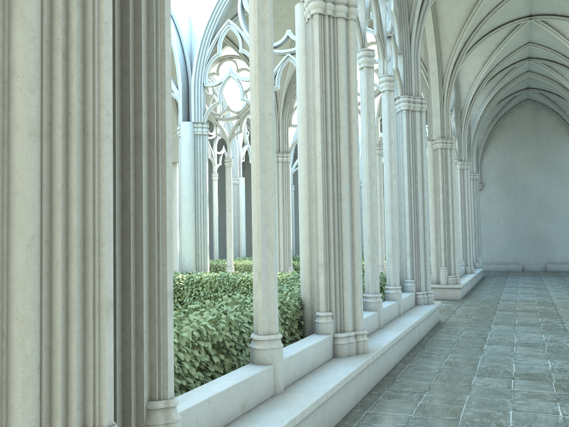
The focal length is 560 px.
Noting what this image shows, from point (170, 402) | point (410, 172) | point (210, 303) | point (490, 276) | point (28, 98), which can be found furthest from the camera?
point (490, 276)

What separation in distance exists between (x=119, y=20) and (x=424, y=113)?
825 cm

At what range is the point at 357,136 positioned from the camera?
580 cm

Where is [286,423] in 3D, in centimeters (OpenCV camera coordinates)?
(1, 133, 354)

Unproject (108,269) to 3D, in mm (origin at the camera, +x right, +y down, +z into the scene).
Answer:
(-692, 222, 2203)

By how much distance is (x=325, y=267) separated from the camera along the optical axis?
5.57 m

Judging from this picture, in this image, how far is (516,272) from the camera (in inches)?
958

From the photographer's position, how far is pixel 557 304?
12.4 meters

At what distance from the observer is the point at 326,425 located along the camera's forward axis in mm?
4367

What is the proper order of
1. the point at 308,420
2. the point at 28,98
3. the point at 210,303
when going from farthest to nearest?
the point at 210,303 > the point at 308,420 > the point at 28,98

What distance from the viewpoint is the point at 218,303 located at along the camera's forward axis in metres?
5.76

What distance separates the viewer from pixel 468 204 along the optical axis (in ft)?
60.7

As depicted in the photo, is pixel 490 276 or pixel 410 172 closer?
pixel 410 172

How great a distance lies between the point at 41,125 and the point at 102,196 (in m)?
0.35

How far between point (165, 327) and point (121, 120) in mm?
965

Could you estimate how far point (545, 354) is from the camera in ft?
23.4

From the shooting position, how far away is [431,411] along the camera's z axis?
4.87 meters

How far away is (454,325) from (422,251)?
4.54 feet

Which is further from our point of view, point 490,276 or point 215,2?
point 490,276

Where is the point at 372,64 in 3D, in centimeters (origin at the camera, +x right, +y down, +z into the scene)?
(118, -199, 747)

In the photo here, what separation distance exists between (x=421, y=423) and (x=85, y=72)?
12.4ft

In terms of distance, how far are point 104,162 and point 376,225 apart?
5.52 metres

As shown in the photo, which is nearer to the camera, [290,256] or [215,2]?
[215,2]
